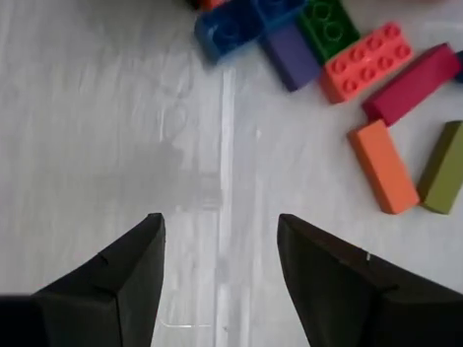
Q1. Cropping away the lower part of the picture bit by bit, which of the long red block @ [435, 67] or the green block @ [455, 151] is the last to remain?
A1. The long red block.

Q2. Measuring in pixels up from the bottom edge of the photo, is the long red block @ [435, 67] at a lesser height than the long orange block @ [382, 166]?
A2. No.

